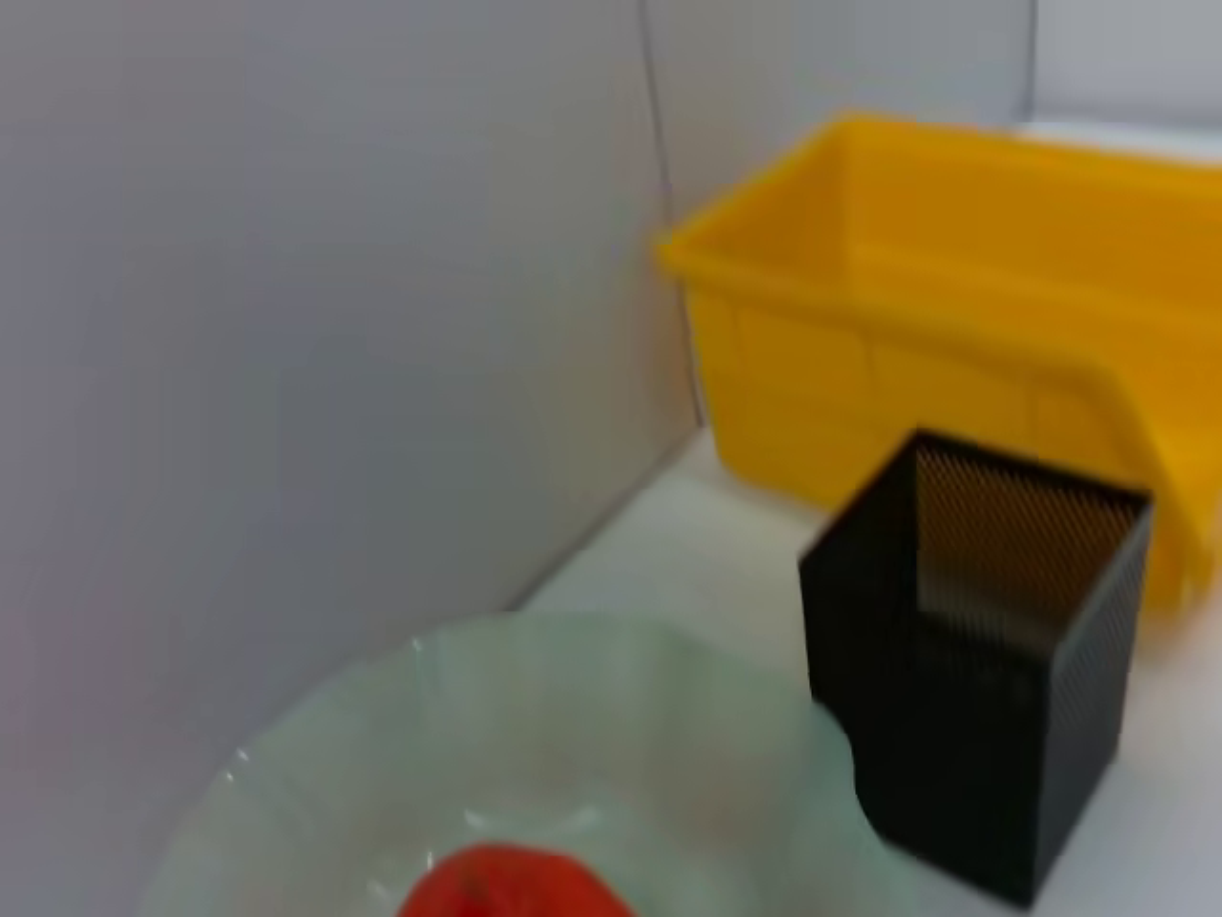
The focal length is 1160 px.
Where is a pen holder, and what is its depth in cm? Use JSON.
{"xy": [984, 669], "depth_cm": 30.2}
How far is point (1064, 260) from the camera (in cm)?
49.3
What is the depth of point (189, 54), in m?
0.315
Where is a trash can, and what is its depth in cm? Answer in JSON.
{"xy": [955, 365], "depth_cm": 40.3}
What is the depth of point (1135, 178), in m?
0.456
